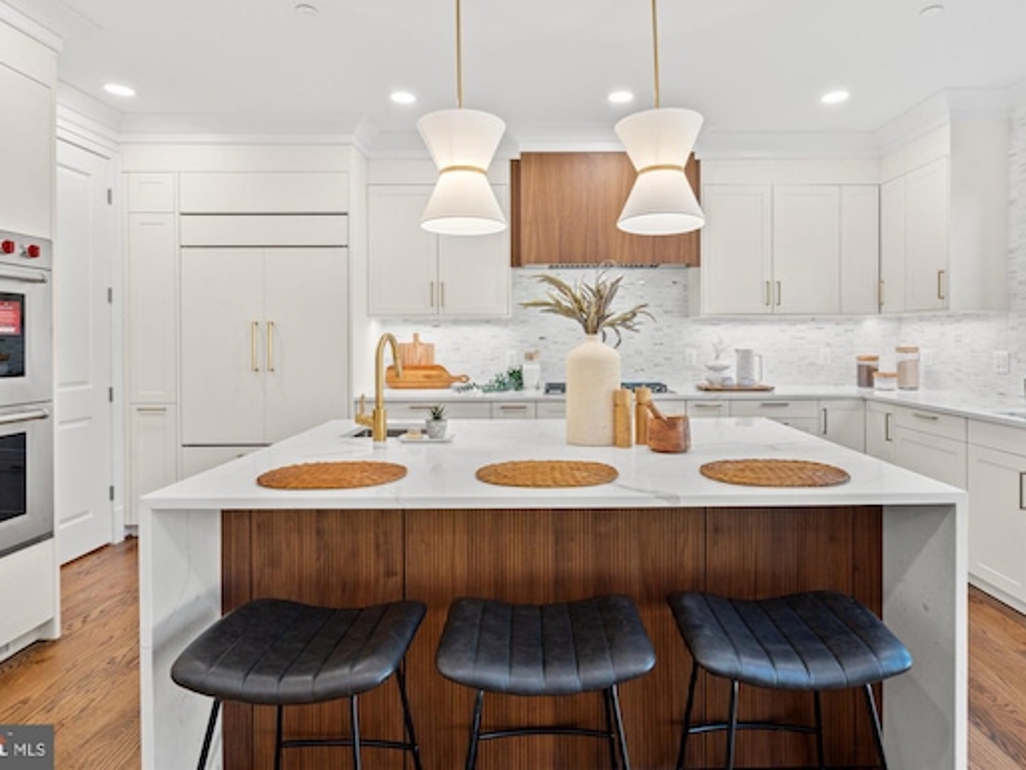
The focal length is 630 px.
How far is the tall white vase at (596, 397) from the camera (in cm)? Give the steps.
Edge pixels: (593, 335), (593, 446)
Real size ~ 36.0 cm
Apparent size = 446 - 335 = 111 px
Distance = focal length * real size / apparent size = 630 * 36.0 / 111 = 204.3 cm
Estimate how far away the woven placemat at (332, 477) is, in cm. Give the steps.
Edge pixels: (258, 477), (407, 473)
Real size ~ 38.0 cm
Apparent size = sqrt((407 - 258)**2 + (477 - 473)**2) = 149 px
Distance = focal length * real size / apparent size = 630 * 38.0 / 149 = 160.7 cm
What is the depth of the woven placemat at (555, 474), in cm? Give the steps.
Edge pixels: (475, 474), (618, 474)
Real size ~ 36.2 cm
Apparent size = 618 - 475 = 143 px
Distance = focal length * real size / apparent size = 630 * 36.2 / 143 = 159.5 cm
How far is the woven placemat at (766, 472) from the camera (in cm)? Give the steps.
Edge pixels: (700, 473), (848, 473)
Real size ~ 37.1 cm
Apparent size = 848 - 700 = 148 px
Distance = focal length * real size / apparent size = 630 * 37.1 / 148 = 157.9 cm
